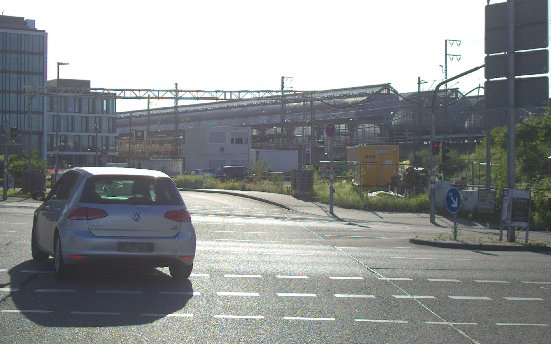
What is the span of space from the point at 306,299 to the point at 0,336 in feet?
12.9

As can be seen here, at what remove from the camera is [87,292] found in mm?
11424

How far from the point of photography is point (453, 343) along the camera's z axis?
8.69 m

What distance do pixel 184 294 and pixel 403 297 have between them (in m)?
2.61

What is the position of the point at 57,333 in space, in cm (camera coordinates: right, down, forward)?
(-188, 143, 855)

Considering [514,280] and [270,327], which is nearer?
[270,327]

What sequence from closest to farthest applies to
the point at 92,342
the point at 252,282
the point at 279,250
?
the point at 92,342
the point at 252,282
the point at 279,250

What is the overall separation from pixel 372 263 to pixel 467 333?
701cm

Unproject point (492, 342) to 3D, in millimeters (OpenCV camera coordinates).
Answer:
(1953, 1545, 8778)

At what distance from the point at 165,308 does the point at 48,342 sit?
2135 mm

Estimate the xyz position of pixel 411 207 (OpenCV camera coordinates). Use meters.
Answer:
(5.90, 1.68, 42.23)

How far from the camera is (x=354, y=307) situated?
35.4ft

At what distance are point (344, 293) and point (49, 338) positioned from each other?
4.51 meters

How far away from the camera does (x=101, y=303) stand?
10.6 metres

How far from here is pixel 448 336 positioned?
9.10 meters

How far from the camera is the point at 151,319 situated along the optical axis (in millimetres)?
9509

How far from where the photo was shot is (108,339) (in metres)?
8.40

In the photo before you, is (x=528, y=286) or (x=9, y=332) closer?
(x=9, y=332)

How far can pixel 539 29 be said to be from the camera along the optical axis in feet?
76.1

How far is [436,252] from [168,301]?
33.7ft

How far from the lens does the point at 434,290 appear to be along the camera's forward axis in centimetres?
1258

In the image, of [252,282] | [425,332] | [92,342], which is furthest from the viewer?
[252,282]

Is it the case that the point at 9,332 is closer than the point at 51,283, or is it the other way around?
the point at 9,332
